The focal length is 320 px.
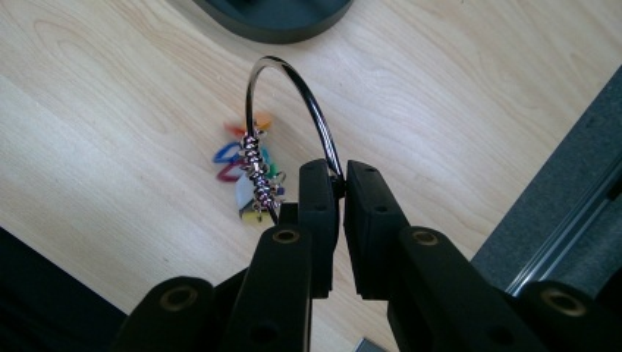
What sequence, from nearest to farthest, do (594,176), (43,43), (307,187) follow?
(307,187)
(43,43)
(594,176)

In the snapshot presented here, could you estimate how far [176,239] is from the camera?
25.7cm

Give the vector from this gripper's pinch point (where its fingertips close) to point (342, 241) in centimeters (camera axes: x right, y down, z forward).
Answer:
(1.9, 5.0, 16.1)

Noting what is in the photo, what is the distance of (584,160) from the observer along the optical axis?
1.027 metres

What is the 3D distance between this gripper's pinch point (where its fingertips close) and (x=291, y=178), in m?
0.156

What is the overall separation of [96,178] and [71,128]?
4.2 centimetres

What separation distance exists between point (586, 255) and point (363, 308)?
1170 millimetres

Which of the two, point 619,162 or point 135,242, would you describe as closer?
point 135,242

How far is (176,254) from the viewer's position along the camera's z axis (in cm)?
25.7

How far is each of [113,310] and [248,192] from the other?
144mm

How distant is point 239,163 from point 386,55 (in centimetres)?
15.5

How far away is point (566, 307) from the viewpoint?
0.058m

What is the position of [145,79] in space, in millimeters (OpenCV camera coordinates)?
(-130, -76, 250)

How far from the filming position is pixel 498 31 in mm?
283

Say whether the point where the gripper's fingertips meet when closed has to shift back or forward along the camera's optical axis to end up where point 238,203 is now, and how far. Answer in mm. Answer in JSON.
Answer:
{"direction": "forward", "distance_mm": 148}

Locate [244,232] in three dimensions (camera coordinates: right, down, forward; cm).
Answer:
(-5.4, 4.7, 26.3)

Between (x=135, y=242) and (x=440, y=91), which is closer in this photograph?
(x=135, y=242)

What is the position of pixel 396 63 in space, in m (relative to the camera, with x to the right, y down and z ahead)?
(0.074, -0.096, 0.273)

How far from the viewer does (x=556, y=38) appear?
29.0 cm

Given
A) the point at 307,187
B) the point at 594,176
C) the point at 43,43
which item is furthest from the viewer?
the point at 594,176

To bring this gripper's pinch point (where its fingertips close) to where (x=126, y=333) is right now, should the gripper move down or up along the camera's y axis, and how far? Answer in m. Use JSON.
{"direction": "down", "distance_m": 0.018}

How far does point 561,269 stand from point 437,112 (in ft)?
3.641

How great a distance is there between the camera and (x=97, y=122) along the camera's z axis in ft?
0.810

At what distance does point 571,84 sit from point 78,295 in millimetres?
465

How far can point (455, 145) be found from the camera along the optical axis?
28.2cm

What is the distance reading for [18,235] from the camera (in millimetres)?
244

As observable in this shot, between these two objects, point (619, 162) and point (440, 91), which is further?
point (619, 162)
